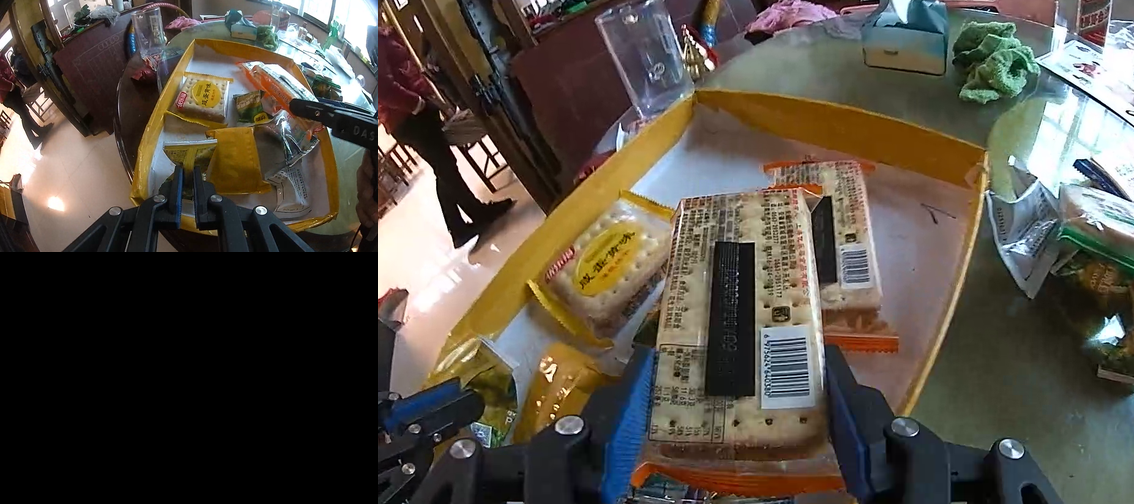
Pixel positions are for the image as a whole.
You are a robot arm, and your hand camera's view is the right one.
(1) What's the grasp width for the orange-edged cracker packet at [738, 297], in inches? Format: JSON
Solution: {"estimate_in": 2.0}
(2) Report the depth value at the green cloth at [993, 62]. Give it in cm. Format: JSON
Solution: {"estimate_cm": 25.7}
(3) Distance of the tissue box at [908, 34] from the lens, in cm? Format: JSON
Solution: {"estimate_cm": 28.9}
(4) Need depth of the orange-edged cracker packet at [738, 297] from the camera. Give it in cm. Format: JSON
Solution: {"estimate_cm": 12.4}
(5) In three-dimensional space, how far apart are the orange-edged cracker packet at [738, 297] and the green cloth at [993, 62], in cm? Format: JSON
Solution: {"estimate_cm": 34.0}
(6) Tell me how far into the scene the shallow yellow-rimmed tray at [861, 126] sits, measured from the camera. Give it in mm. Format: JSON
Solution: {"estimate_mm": 224}
